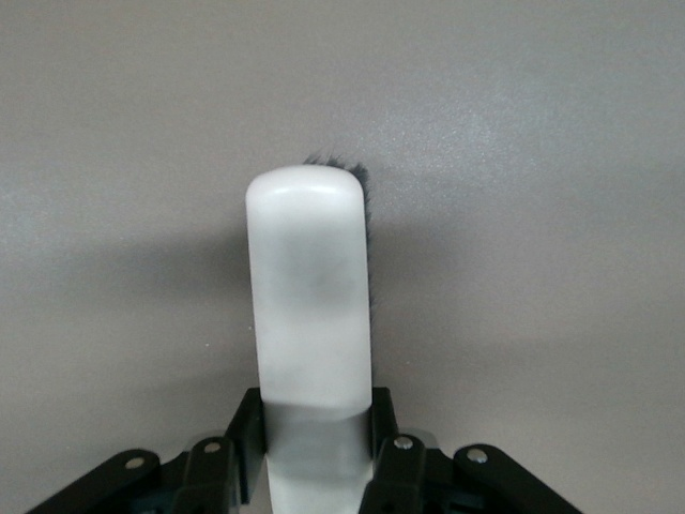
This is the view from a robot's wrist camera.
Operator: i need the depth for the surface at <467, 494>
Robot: 102 mm or so.
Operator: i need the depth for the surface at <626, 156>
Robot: 166 mm or so.
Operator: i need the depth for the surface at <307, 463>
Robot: 146 mm or so.
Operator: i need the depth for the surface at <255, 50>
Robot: 167 mm or so.
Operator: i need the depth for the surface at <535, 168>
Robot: 169 mm or so.
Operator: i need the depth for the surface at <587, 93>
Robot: 163 mm or so.
